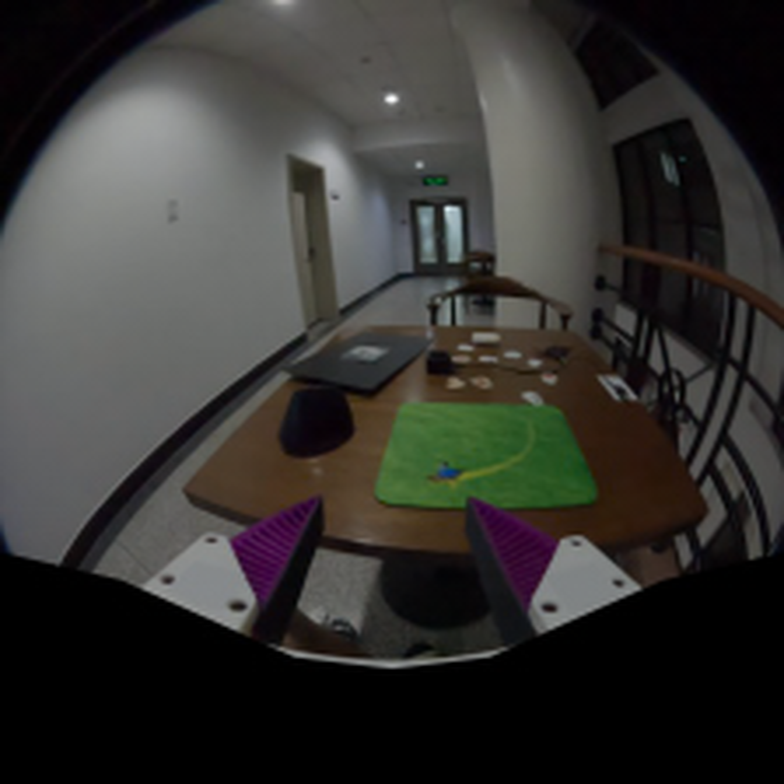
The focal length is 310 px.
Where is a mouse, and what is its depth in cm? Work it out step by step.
Position in the image: (316, 418)
Edges: (281, 421), (351, 421)
Span in pixels = 351 − 281 = 70 px
True span ≈ 9.7 cm
Depth = focal length × true span ÷ span in pixels = 310 × 9.7 ÷ 70 = 43.0 cm
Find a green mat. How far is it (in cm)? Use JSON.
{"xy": [474, 453], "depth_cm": 37.0}
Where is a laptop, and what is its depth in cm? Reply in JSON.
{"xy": [351, 358], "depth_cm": 65.4}
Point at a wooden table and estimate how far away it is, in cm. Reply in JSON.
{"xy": [264, 474], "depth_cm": 36.0}
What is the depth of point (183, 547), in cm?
99.1
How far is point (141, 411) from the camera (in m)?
1.314
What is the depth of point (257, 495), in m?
0.326
